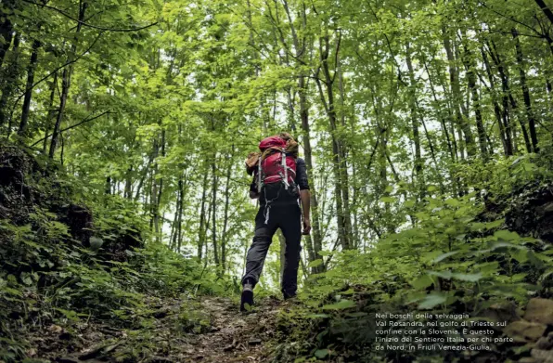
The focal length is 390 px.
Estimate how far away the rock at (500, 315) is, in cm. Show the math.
Opposite edges: (487, 320), (514, 304)
Real size ~ 18.9 cm
Size in pixels = sqrt((514 - 487)**2 + (320 - 304)**2) = 31 px
Depth = focal length * real size / size in pixels = 390 * 18.9 / 31 = 237.8 cm
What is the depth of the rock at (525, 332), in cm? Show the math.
Opposite edges: (503, 329), (546, 329)
Real size ~ 23.0 cm
Size in pixels = 546 - 503 = 43 px
Depth = focal length * real size / size in pixels = 390 * 23.0 / 43 = 208.6 cm
